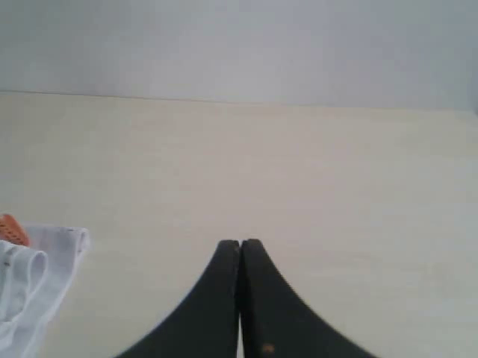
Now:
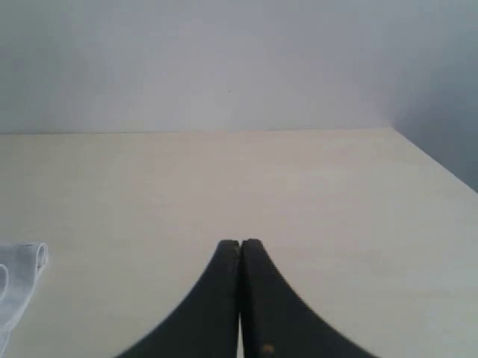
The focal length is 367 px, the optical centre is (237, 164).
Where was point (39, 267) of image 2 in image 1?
[79, 252]
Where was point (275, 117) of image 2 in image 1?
[336, 93]
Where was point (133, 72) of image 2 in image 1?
[185, 35]
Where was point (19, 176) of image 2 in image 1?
[65, 143]
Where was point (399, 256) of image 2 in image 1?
[474, 281]
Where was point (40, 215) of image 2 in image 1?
[83, 190]
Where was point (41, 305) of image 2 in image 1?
[79, 297]
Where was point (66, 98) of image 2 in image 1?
[114, 59]
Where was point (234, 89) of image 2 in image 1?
[293, 60]
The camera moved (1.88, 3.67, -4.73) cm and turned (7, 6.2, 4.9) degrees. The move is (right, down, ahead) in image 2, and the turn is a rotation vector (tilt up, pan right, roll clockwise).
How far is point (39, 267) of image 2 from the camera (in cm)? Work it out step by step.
Same point in image 1: (79, 252)
Lens distortion: small
Corrected for the turn = (79, 252) rotated by (-7, -6.2, -4.9) degrees = (33, 324)
Disparity in y = 324 - 267 = 57 px
Pixels from centre = 324 - 164 = 160 px
Depth = (focal length × move down - pixels from centre × move ahead) / disparity = (367 × 3.67 - 160 × (-4.73)) / 57 = (1346.89 - (-756.8)) / 57 = 2103.69 / 57 = 36.9 cm
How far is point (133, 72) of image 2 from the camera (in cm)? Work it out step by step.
Same point in image 1: (185, 35)
Lens distortion: small
Corrected for the turn = (185, 35) rotated by (-7, -6.2, -4.9) degrees = (137, 88)
Disparity in y = 88 - 72 = 16 px
Pixels from centre = 88 - 164 = -76 px
Depth = (focal length × move down - pixels from centre × move ahead) / disparity = (367 × 3.67 - (-76) × (-4.73)) / 16 = (1346.89 - 359.48) / 16 = 987.41 / 16 = 61.7 cm
